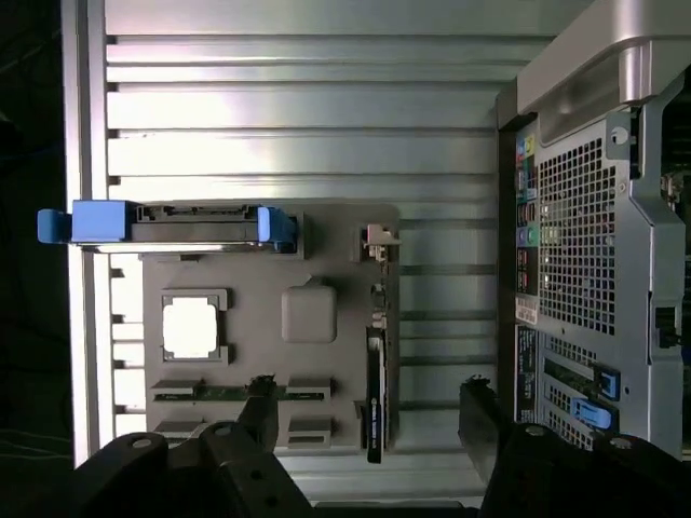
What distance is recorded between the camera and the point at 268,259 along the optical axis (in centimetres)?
36.3

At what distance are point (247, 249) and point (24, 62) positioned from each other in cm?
144.1

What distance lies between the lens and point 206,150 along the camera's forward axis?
0.366 m

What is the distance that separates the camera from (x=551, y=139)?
0.297 metres

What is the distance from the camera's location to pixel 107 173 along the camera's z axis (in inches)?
14.41

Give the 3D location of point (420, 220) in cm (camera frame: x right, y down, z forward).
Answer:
(6.6, -3.8, 36.8)

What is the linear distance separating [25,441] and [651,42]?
1646 mm

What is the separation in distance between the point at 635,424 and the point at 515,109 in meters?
0.225

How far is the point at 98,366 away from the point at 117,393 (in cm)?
2.9

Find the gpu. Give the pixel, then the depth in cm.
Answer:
[375, 401], 29.2 cm

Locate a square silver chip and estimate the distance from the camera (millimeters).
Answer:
[192,327], 347 millimeters

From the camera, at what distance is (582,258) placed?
0.259 m

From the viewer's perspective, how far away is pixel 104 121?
0.364 meters

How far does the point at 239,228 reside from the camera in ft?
0.699

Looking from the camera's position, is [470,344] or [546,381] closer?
[546,381]

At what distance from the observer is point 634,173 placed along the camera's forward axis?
0.712 ft

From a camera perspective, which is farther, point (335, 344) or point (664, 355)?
point (335, 344)

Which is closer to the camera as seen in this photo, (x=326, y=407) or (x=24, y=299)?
(x=326, y=407)

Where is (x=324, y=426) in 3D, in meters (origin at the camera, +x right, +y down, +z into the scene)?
(-0.017, 0.134, 0.350)

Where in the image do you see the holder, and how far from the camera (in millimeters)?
(309, 315), 223 millimeters
